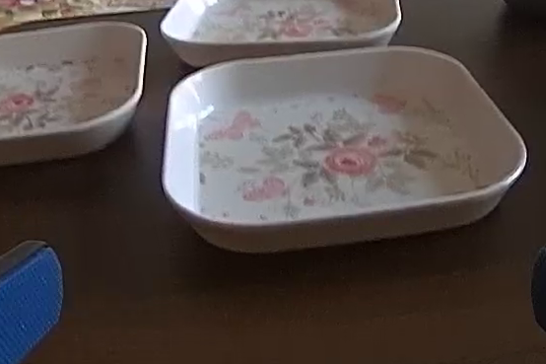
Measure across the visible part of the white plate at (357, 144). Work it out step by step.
Physical size ~ 15.3 cm
Edges: (164, 165), (515, 131)
Size in pixels = sqrt((515 - 164)**2 + (165 - 131)**2) = 353 px
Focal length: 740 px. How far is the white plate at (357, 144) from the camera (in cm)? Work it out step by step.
Distance from the camera = focal length * physical size / size in pixels = 740 * 15.3 / 353 = 32.1 cm
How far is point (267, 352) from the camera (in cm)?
22.9
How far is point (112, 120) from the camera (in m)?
0.35
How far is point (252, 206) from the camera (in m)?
0.30
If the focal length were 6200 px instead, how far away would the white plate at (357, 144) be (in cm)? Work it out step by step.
Distance from the camera = focal length * physical size / size in pixels = 6200 * 15.3 / 353 = 268.7 cm
